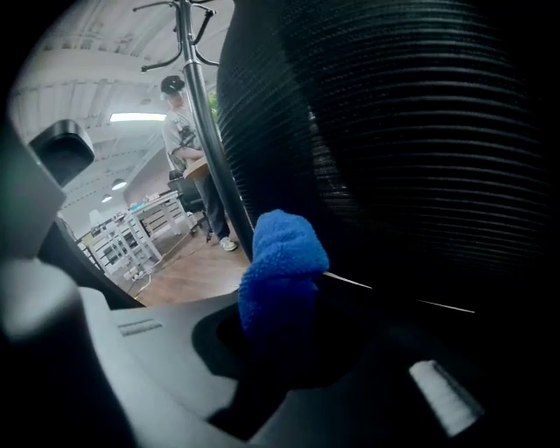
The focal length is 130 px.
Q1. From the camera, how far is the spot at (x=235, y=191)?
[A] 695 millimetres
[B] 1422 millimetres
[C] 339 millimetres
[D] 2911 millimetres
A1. C

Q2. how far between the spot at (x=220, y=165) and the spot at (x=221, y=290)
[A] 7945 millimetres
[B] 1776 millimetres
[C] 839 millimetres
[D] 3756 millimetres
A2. C

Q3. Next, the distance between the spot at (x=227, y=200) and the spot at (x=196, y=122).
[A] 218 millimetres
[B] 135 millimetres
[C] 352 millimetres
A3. A

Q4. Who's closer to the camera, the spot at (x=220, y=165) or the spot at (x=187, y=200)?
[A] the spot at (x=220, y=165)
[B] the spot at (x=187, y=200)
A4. A

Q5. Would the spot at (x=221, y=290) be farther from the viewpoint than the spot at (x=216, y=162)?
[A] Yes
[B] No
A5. A

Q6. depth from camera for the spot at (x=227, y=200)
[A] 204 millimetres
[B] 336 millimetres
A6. B

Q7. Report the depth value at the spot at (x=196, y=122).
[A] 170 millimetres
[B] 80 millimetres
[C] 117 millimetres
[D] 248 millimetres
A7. D

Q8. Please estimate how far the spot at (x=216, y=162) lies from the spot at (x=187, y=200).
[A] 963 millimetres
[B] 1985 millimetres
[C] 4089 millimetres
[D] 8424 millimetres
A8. B

